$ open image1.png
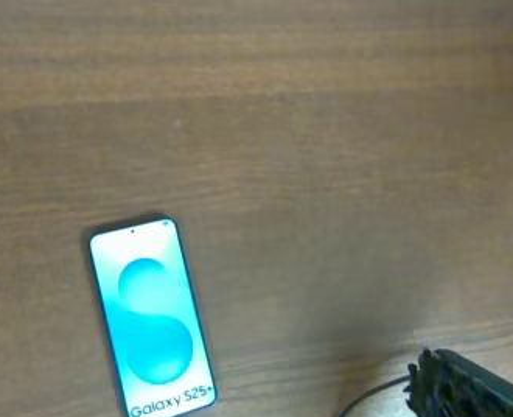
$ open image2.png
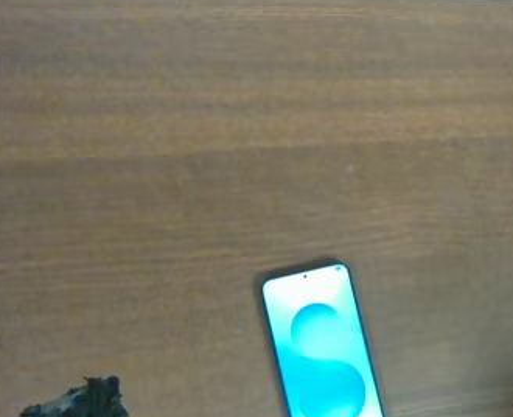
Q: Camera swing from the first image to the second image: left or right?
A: left
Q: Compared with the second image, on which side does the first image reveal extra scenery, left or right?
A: right
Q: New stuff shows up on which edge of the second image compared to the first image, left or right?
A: left
